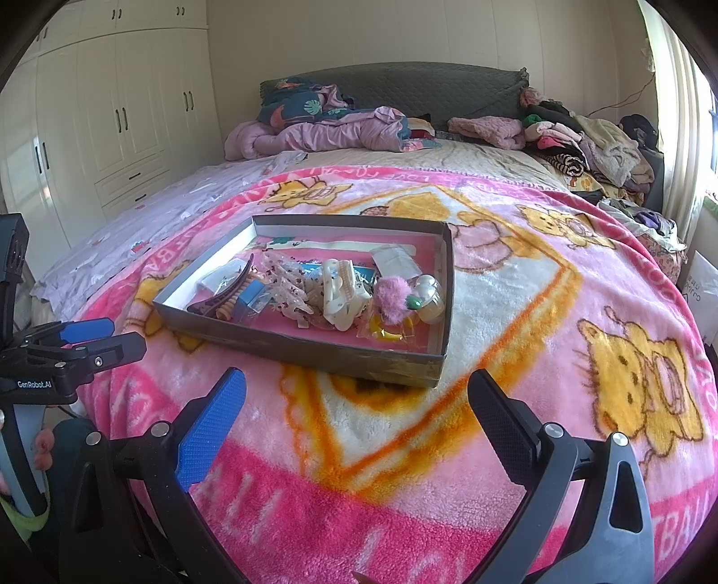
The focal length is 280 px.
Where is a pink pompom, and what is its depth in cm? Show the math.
Location: (392, 290)
Endpoints: (391, 276), (391, 324)
Span in pixels = 324 - 276 = 48 px
Actual span ≈ 3.8 cm
Depth = focal length * actual span / span in pixels = 280 * 3.8 / 48 = 22.2 cm
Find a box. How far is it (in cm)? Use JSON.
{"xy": [390, 365], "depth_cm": 19.0}
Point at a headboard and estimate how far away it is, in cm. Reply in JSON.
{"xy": [442, 90], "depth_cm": 148.1}
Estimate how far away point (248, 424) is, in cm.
18.8
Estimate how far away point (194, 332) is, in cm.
24.3
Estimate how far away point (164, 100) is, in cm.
152.3
